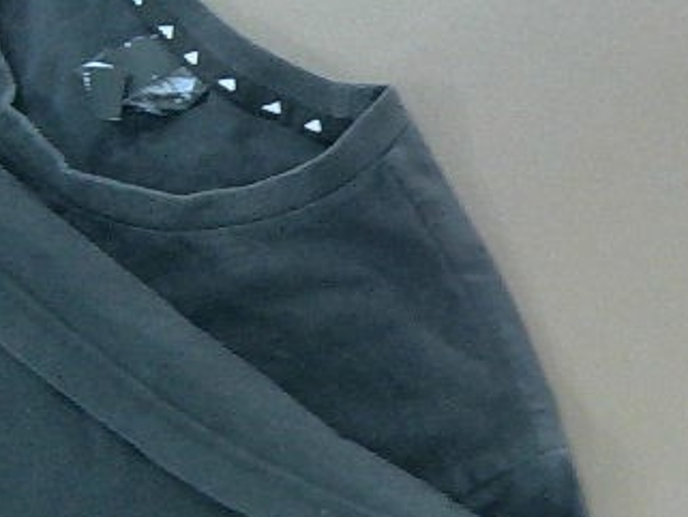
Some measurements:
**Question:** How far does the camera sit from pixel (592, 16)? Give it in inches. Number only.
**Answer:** 14.4

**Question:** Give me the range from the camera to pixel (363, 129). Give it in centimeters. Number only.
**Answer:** 37.1

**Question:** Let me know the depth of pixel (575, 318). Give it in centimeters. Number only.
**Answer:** 35.6

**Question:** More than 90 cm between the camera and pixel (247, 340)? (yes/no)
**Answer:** No

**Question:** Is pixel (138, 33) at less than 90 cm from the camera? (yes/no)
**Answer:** Yes

